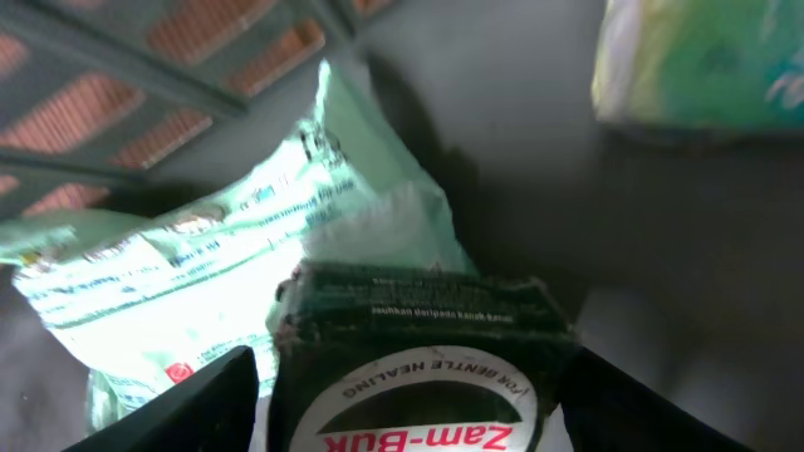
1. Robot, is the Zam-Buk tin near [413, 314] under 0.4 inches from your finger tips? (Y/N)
N
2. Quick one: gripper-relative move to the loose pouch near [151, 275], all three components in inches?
left: 2.3; up: 0.8; forward: 0.3
